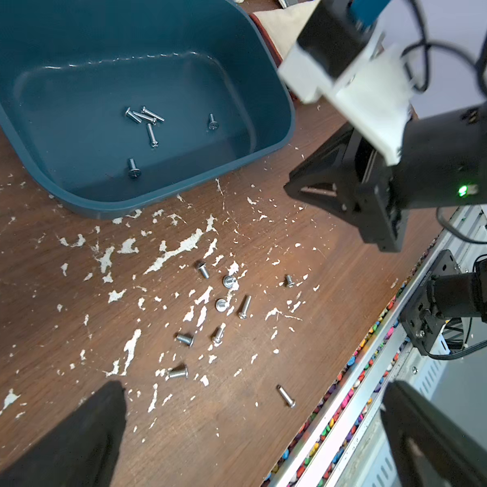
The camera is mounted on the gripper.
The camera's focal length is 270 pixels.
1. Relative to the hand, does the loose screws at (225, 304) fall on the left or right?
From what I can see, left.
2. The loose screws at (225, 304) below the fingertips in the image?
No.
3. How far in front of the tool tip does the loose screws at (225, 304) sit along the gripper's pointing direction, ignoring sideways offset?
15.5 centimetres.
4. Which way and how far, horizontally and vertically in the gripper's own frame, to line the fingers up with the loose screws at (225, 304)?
You'd move 2.5 centimetres to the left and 8.9 centimetres down.
